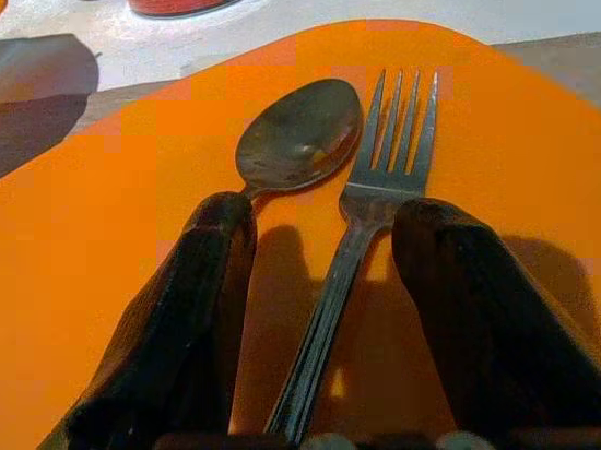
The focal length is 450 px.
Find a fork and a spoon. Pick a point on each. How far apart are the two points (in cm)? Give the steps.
Fork: pixel (385, 166), depth ≈ 13.6 cm
Spoon: pixel (298, 135), depth ≈ 14.1 cm
Gap in the image plane ≈ 2.8 cm
Depth gap = 14.1 - 13.6 = 0.5 cm
Straight-line distance = sqrt(gap in the image plane^2 + depth gap^2) = sqrt(2.8^2 + 0.5^2) = 2.8 cm
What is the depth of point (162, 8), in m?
0.290
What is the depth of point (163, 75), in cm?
24.0
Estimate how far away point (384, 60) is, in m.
0.174
